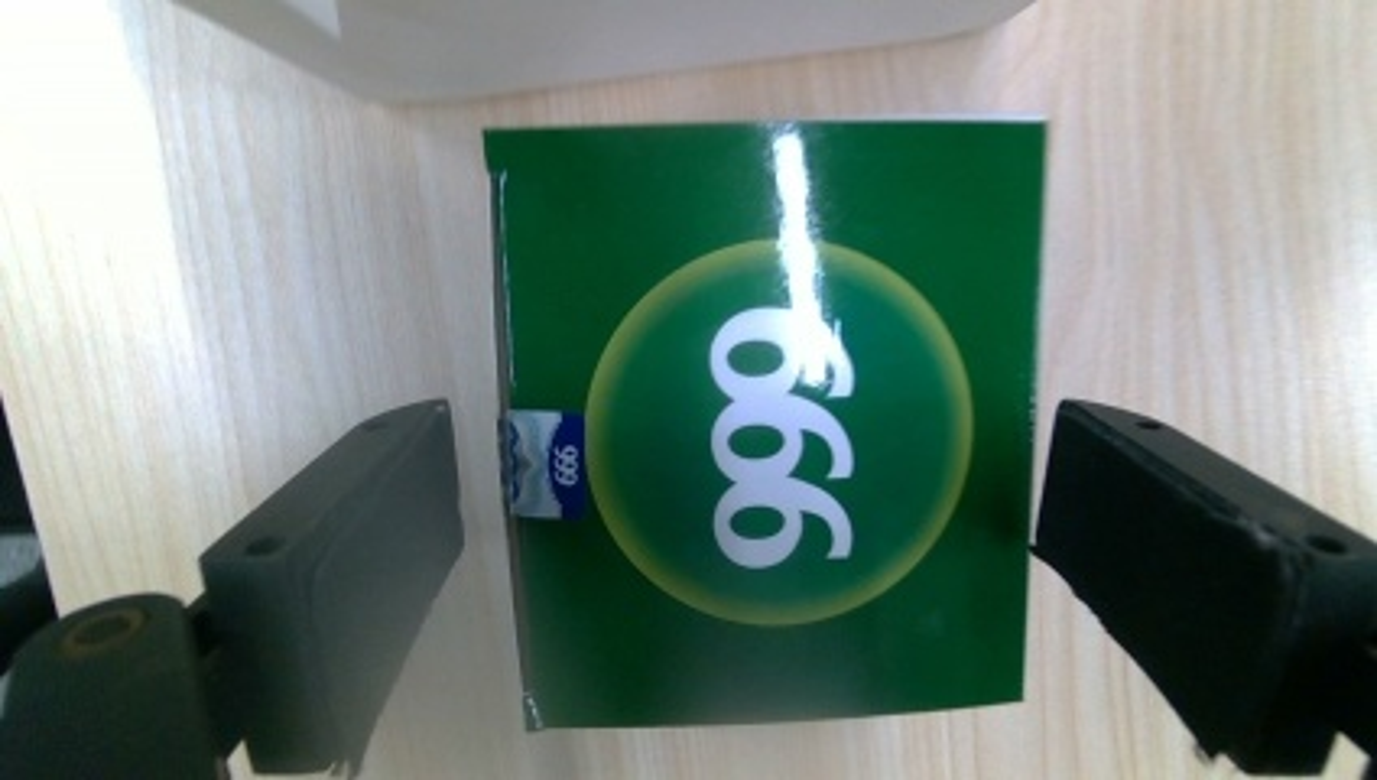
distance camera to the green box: 9.7 cm
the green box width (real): 7.5 cm
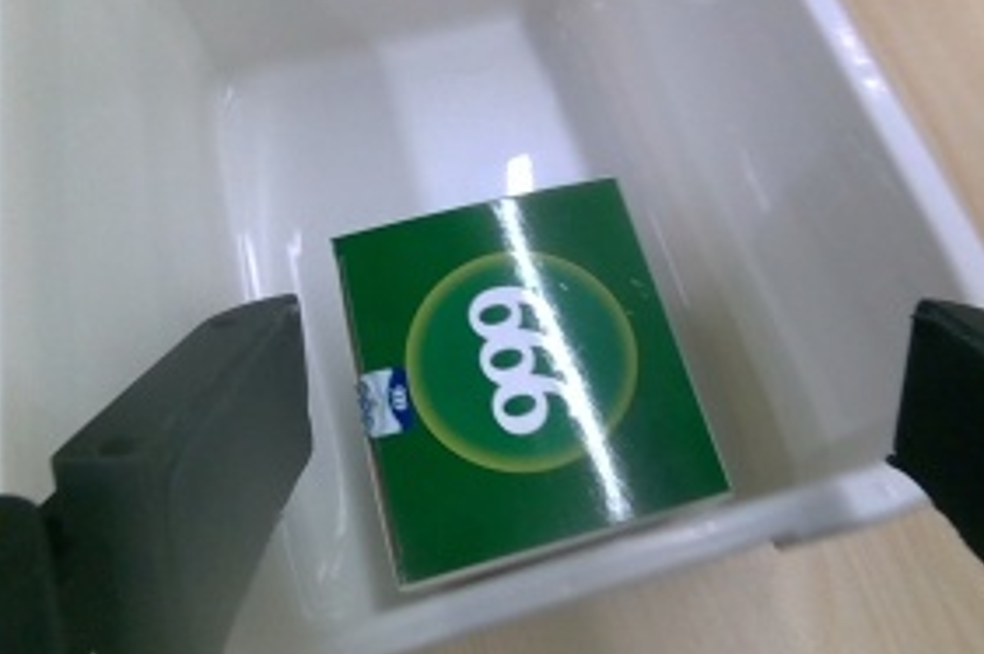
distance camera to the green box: 17.0 cm
